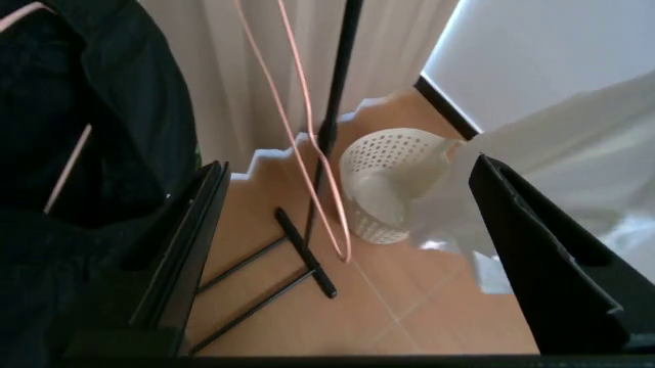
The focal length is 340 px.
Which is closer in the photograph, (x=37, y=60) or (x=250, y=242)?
(x=37, y=60)

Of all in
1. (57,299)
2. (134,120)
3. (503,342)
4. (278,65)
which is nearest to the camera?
(57,299)

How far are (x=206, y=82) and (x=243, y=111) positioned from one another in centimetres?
21.3

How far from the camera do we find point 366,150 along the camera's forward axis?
124.2cm

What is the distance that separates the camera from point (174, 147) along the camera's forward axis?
0.48m

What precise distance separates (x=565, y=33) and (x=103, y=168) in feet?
4.17

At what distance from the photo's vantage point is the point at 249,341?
1.11 metres

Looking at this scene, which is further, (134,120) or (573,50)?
(573,50)

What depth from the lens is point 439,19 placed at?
129.0 centimetres

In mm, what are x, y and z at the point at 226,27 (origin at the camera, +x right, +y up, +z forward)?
(-220, 359, 758)

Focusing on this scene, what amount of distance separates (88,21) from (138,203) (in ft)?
0.59

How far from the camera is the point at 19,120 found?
0.28 metres

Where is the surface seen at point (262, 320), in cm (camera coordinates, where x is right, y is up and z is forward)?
(-20.9, -46.7, 114.2)

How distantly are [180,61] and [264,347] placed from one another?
0.90 m

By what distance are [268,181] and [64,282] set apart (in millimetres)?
1104

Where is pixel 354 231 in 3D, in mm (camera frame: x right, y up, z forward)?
(117, -178, 1264)

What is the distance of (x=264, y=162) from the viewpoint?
4.623ft

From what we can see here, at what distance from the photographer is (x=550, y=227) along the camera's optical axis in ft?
0.36

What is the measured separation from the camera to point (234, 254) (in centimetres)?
123.3

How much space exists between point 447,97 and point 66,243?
5.048 ft

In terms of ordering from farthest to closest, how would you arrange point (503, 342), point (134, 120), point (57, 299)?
point (503, 342) > point (134, 120) > point (57, 299)

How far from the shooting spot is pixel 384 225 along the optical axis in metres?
1.06

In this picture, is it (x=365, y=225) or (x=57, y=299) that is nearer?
(x=57, y=299)
